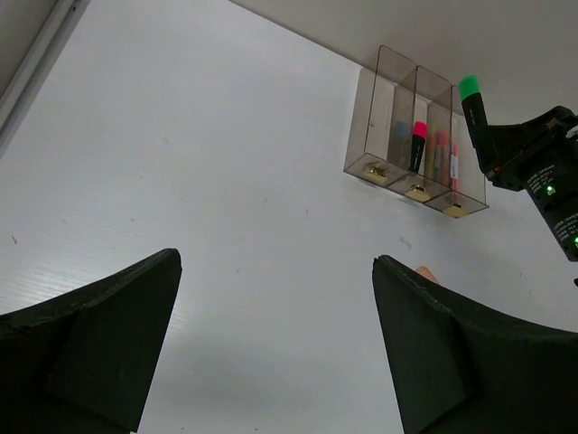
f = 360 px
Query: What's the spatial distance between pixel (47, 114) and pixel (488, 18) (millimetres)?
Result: about 621 mm
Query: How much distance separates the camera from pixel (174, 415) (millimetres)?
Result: about 381 mm
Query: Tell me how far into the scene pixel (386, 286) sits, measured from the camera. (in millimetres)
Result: about 128 mm
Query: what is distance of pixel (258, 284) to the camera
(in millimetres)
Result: about 458 mm
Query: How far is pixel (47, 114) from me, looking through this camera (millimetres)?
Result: about 421 mm
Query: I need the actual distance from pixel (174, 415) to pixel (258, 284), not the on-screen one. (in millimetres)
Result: about 172 mm
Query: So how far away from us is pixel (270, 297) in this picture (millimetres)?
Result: about 459 mm
